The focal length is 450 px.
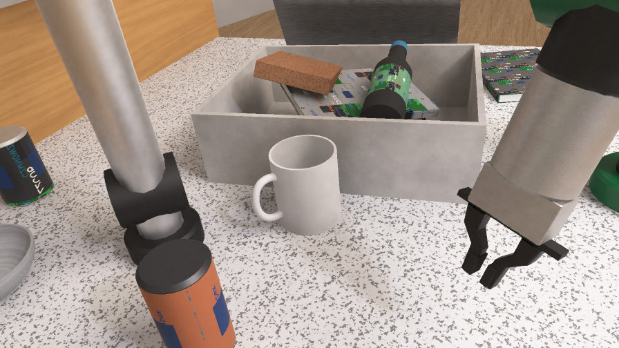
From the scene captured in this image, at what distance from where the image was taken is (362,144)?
0.600m

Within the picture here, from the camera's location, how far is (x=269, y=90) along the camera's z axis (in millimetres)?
908

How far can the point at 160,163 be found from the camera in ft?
1.671

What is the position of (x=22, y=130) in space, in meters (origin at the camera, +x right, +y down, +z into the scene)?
(-0.435, -0.065, 0.682)

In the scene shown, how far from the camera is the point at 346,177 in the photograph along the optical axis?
0.637 meters

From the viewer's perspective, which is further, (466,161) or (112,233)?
(112,233)

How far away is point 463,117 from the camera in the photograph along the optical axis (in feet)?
2.643

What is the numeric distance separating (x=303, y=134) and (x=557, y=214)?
35.3 centimetres

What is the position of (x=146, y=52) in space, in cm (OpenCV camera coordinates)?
(-40.9, -30.6, 113.1)

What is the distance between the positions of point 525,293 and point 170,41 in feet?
3.477

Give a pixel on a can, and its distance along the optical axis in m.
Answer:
(185, 295), 0.374 m

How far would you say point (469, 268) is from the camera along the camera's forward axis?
14.67 inches

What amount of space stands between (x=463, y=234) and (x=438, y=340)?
16.2cm

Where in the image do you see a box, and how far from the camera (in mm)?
(298, 72), 662 mm

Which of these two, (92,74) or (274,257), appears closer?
(92,74)

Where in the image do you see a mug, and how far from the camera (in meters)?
[302,188], 0.544 meters

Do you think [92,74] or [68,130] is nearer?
[92,74]

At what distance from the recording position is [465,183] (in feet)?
1.936

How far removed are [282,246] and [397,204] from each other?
0.170m

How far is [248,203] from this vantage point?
658mm
